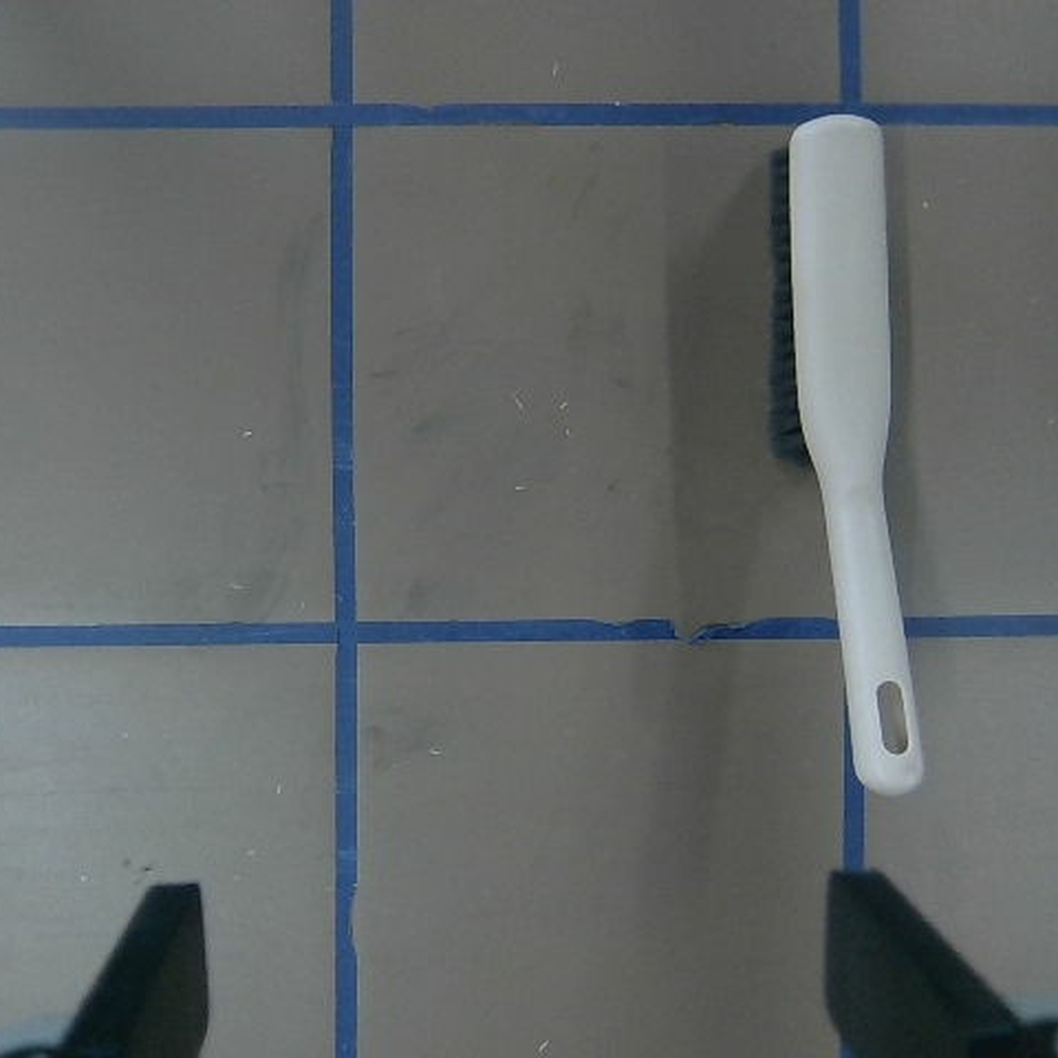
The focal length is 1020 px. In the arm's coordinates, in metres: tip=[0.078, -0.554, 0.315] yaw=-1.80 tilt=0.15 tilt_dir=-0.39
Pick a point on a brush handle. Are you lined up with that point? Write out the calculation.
Brush handle: at (836, 153)
Where the gripper would land: (449, 688)
Offset right in the picture ≈ 0.160 m
Offset up in the picture ≈ 0.221 m
Picture right, in the arm's axes = (cos(yaw), sin(yaw)) = (cos(-1.80), sin(-1.80)) = (-0.227, -0.974)
Picture up, in the arm's axes = (-sin(yaw), cos(yaw)) = (0.974, -0.227)
Move = offset right × picture right + offset up × picture up = 0.160 × (-0.227, -0.974) + 0.221 × (0.974, -0.227) = (0.179, -0.206) m
New position = tip + move = (0.078, -0.554) + (0.179, -0.206) = (0.257, -0.760) m
Length of the move = √(0.179² + (-0.206)²) = 0.273 m
Lined up (within 0.02 m)? 0.273 ≥ 0.02, so no
